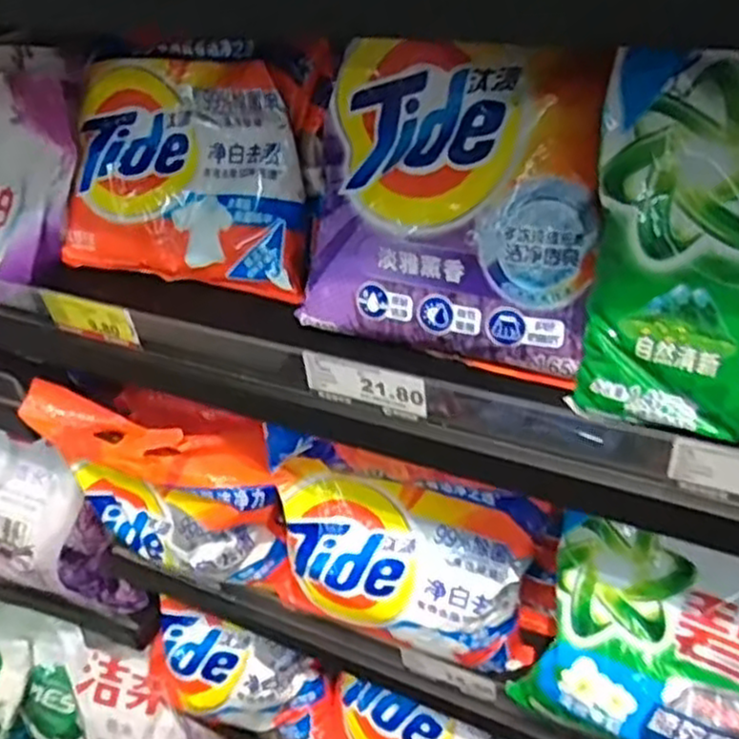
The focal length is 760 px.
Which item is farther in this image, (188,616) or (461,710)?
(188,616)

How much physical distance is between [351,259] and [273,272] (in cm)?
10.9

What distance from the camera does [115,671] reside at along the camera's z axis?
1.136 metres

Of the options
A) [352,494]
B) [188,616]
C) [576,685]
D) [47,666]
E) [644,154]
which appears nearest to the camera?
[644,154]

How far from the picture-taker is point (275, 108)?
2.014ft

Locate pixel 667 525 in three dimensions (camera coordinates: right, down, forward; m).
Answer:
(0.175, 0.092, 0.443)

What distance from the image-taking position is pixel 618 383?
18.50 inches

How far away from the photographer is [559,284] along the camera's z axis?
490 millimetres

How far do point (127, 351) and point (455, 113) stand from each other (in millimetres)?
316

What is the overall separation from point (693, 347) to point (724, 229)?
0.068 meters

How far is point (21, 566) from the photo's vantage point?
2.998ft

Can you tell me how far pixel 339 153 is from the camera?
563mm

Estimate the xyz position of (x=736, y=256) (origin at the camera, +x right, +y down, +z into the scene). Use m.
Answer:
(0.198, -0.061, 0.408)

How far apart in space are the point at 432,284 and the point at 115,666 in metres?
0.905

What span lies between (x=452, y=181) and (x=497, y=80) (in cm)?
6.7

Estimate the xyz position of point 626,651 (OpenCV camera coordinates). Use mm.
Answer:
(188, 207, 554)

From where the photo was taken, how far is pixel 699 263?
16.60 inches

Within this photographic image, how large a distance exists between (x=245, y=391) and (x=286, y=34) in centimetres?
28.2

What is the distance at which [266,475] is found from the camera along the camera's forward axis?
681mm

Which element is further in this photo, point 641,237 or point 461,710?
point 461,710

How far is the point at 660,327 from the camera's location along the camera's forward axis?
1.448 ft

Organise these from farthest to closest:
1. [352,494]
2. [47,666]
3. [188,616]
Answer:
[47,666], [188,616], [352,494]

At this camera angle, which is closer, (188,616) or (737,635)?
(737,635)
